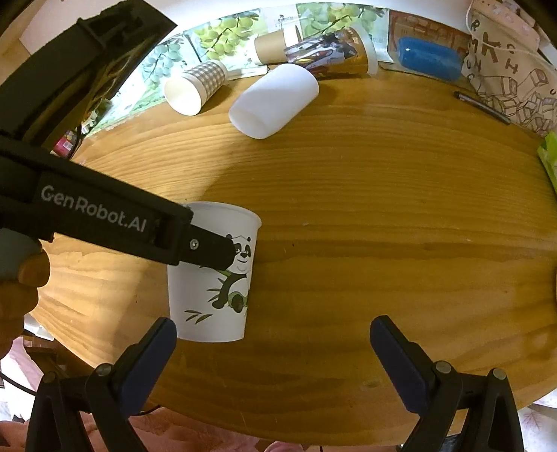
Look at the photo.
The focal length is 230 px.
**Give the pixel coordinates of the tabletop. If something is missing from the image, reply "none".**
column 383, row 230

